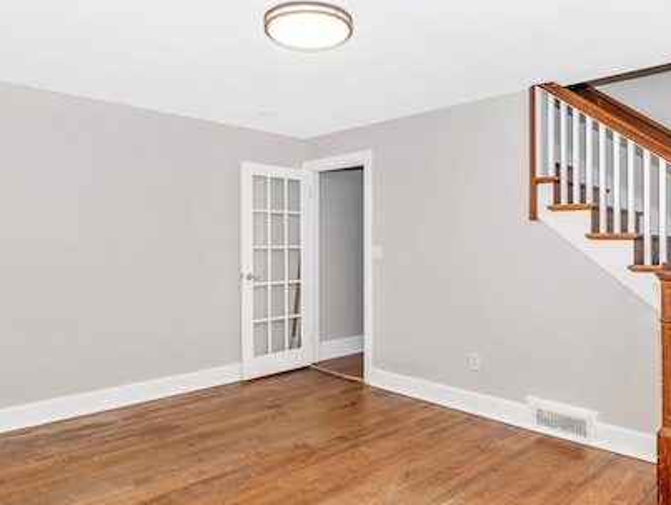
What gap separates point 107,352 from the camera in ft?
13.7

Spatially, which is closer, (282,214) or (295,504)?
(295,504)

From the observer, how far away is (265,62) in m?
3.23

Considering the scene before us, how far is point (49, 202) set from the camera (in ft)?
12.9

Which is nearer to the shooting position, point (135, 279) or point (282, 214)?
point (135, 279)

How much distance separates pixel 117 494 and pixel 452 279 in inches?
105

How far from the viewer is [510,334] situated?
3.74 meters

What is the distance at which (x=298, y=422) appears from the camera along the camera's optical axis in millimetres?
3791

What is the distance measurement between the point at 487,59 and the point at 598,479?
249 centimetres

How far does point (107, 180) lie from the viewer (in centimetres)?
417

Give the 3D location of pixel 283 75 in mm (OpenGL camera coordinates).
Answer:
(-330, 1165, -3468)

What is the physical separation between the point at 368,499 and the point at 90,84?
325 cm

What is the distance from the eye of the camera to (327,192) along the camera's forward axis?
225 inches

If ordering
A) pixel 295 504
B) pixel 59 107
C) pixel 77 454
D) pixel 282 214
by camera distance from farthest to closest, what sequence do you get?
pixel 282 214, pixel 59 107, pixel 77 454, pixel 295 504

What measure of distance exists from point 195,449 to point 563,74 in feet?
11.1

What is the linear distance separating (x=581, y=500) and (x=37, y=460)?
3102 mm

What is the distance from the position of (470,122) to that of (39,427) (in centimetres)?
384

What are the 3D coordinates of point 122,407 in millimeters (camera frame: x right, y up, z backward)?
(-1652, -1212, -4205)

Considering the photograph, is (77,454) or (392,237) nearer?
(77,454)

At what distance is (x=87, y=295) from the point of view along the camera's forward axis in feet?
13.4

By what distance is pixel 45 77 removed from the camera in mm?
3630

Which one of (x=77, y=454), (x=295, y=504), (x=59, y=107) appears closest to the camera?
(x=295, y=504)

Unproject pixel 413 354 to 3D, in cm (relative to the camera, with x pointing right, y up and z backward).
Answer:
(68, -87, -442)
